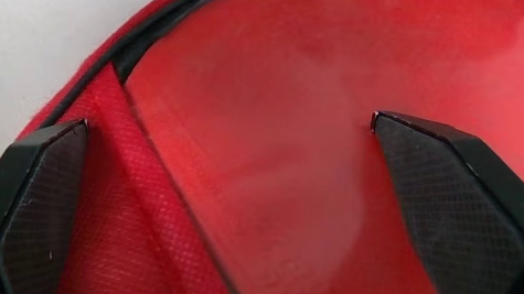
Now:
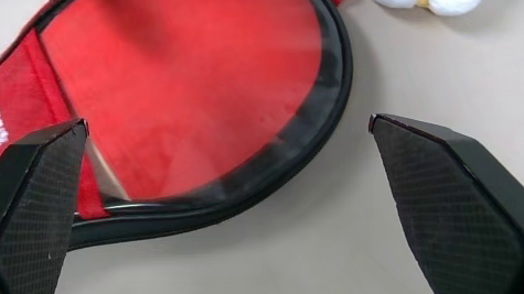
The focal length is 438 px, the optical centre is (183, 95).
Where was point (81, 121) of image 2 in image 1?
on the gripper
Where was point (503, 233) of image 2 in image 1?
on the gripper
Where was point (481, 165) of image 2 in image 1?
on the gripper
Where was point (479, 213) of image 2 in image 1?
on the gripper
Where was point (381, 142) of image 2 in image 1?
on the gripper
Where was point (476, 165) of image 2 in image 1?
on the gripper
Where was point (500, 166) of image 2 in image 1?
on the gripper
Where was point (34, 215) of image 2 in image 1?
on the gripper
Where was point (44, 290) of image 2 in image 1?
on the gripper
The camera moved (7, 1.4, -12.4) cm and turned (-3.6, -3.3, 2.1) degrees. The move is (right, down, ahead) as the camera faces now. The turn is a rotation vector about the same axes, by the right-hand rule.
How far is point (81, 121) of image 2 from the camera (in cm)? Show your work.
Same point in image 1: it moves with the camera, so can't triangulate
Depth by eye ~ 10.5 cm
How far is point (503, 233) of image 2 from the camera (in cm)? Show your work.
Same point in image 1: it moves with the camera, so can't triangulate
Depth by eye ~ 6.1 cm
